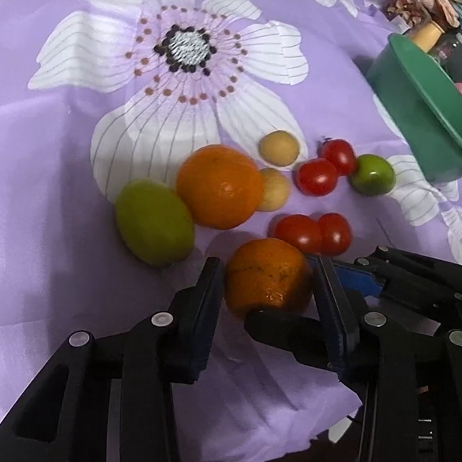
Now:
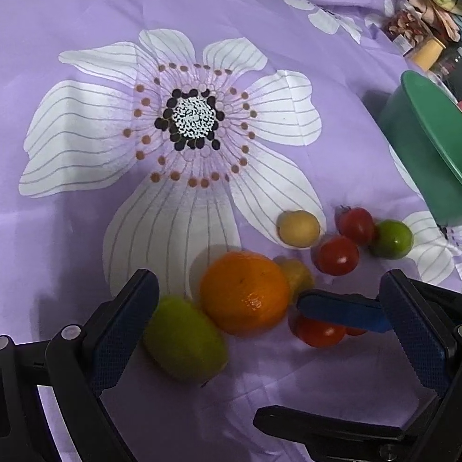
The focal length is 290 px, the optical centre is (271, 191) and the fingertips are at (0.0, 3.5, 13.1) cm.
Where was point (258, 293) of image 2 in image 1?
[231, 180]
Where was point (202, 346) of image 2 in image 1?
[169, 223]
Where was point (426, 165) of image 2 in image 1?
[411, 115]
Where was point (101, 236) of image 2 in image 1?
[91, 130]
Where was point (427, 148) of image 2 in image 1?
[411, 97]
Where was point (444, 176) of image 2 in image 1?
[430, 126]
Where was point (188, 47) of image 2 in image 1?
out of view
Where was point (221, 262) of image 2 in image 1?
[199, 155]
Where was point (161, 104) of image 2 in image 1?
[160, 35]
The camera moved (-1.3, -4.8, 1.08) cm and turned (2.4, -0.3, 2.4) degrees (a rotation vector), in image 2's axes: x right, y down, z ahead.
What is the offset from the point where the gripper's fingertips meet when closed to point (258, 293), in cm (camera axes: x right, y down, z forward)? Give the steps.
In image 1: (231, 180)
Lens distortion: small
Without the rotation = (231, 180) rotated by (-2.4, 0.3, -2.4) degrees = (232, 194)
Shift in y = 194 - 293 = -99 px
Pixels from centre = 194 - 191 = 3 px
Depth = (focal length * move down - pixels from centre * move ahead) / shift = (290 * (-4.8) - 3 * 1.08) / (-99) = (-1392 - 3.24) / (-99) = -1395.24 / (-99) = 14.1 cm
Right of the camera ≈ -0.6 cm
Down from the camera ≈ 5.2 cm
From the fingertips = (right, down, depth) - fingertips = (-0.6, 5.2, 14.1) - (0.0, 3.5, 13.1) = (-0.6, 1.7, 1.0) cm
Between the fingers? no
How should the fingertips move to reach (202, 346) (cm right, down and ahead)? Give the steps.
In image 1: (169, 223)
Lens distortion: too large to triangulate
Depth ≈ 11.1 cm
Right of the camera ≈ -3.0 cm
Down from the camera ≈ 6.8 cm
From the fingertips = (right, down, depth) - fingertips = (-3.0, 6.8, 11.1) - (0.0, 3.5, 13.1) = (-3.0, 3.3, -2.0) cm
Between the fingers? no
